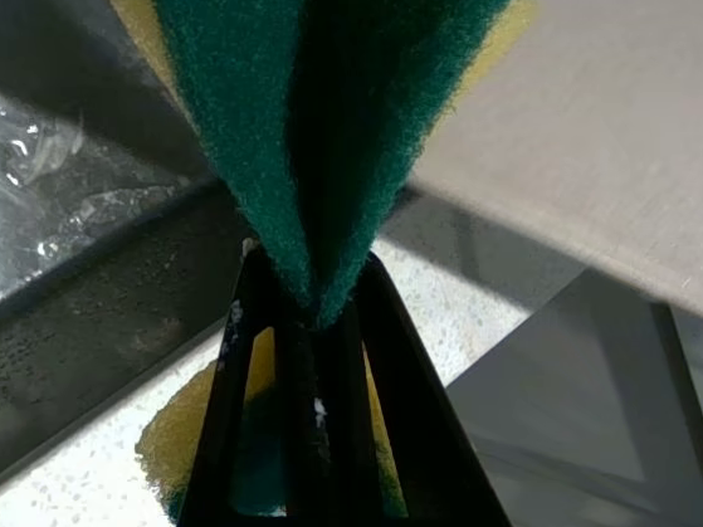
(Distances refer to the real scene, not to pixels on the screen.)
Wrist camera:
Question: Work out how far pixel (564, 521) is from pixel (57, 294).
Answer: ~63.2 cm

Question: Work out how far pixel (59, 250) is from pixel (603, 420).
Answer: ~49.4 cm

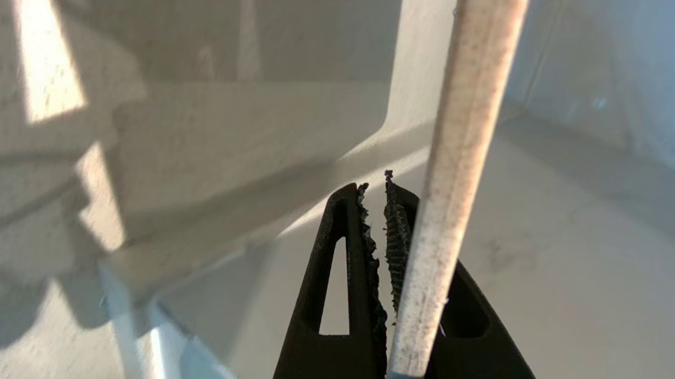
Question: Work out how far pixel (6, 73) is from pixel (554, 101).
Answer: ~64.2 cm

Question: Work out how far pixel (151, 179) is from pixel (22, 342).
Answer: ~13.5 cm

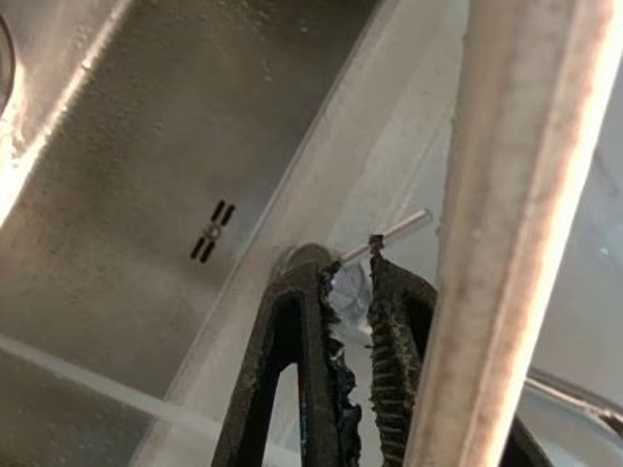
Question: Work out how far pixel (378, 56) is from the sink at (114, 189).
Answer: ~22.5 cm

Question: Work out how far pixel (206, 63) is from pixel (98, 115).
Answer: ~9.2 cm

